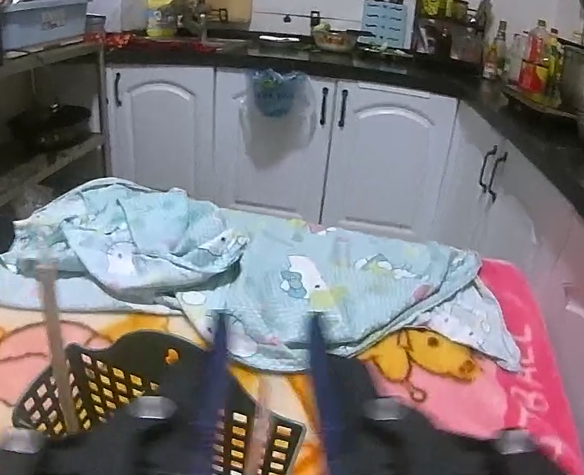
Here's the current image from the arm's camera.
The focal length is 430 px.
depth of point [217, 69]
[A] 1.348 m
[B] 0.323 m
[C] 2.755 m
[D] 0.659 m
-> A
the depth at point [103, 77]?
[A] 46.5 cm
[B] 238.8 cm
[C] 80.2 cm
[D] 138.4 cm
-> D
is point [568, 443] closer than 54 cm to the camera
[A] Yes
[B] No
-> A
